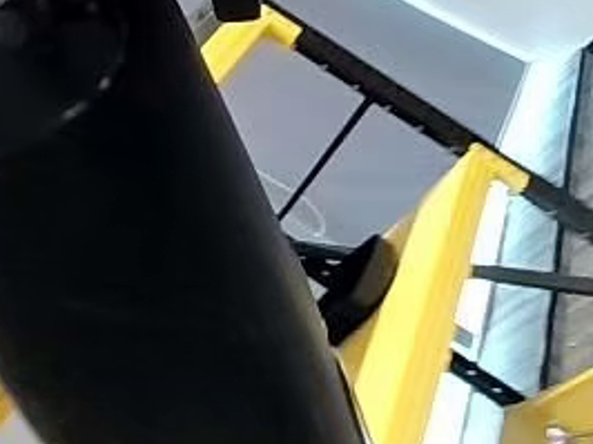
Query: What's the range from the camera to the surface at x=302, y=427?
A. 3.3 in
B. 1.6 in
Result: A
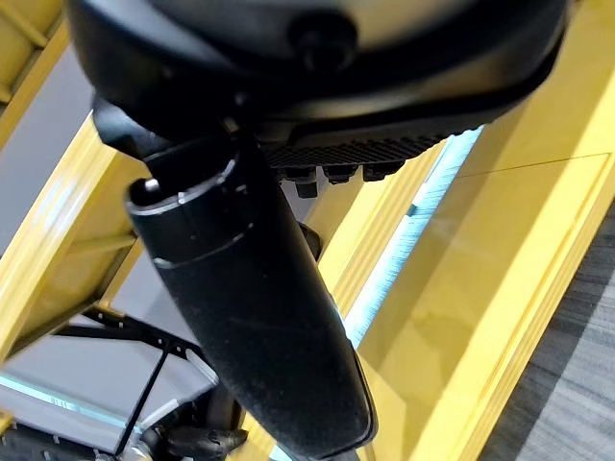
Query: What's the range from the camera to the surface at x=282, y=313?
A. 1.2 in
B. 2.5 in
Result: B
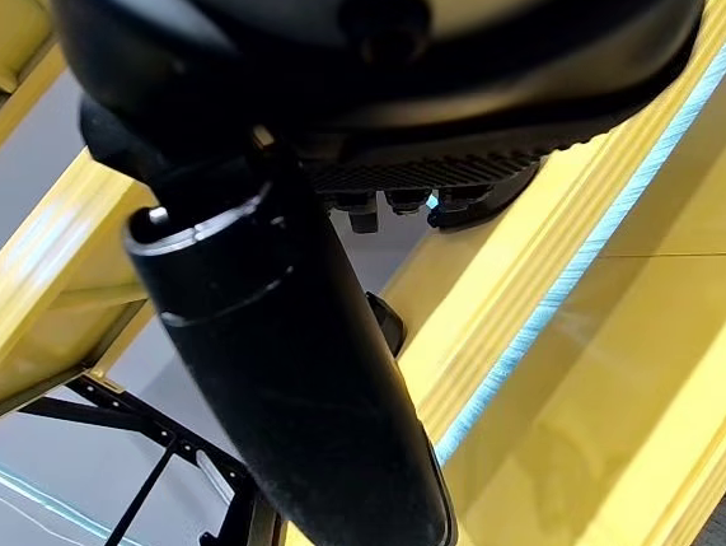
Query: What's the range from the camera to the surface at x=317, y=32?
A. 4.8 in
B. 2.6 in
Result: B
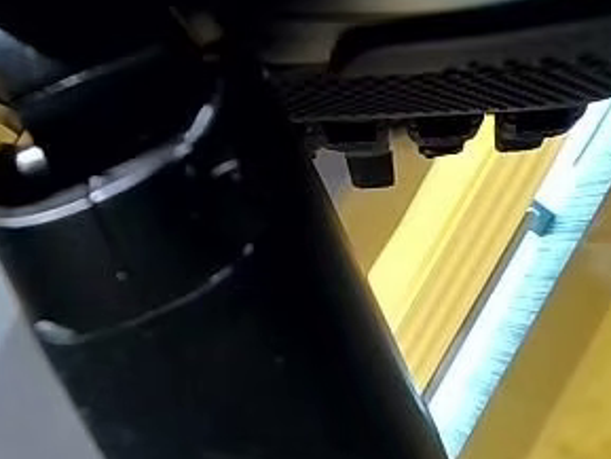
Query: What's the range from the camera to the surface at x=590, y=341?
A. 43.9 in
B. 14.4 in
C. 30.2 in
D. 20.8 in
Result: C
